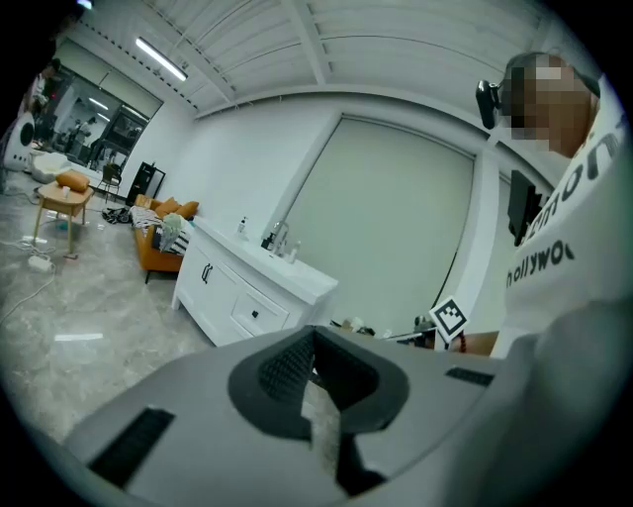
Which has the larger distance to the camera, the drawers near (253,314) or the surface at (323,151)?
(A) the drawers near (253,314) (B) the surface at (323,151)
(B) the surface at (323,151)
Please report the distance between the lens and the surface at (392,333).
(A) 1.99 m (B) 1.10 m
(B) 1.10 m
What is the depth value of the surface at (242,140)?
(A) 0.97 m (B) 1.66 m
(B) 1.66 m
